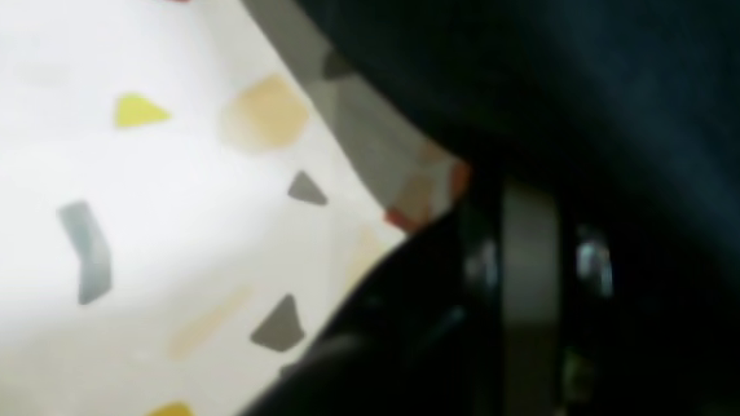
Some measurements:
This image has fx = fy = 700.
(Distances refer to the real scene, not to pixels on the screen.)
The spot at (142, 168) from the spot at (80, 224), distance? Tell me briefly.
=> They're about 11 mm apart.
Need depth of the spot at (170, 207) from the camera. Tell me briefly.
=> Looks like 111 mm.
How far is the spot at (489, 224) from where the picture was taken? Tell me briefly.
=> Its depth is about 95 mm.
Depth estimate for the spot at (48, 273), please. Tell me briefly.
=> Its depth is about 111 mm.
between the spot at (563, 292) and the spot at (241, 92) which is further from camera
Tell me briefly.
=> The spot at (241, 92) is further away.
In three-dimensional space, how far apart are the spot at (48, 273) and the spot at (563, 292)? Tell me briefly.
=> ~72 mm
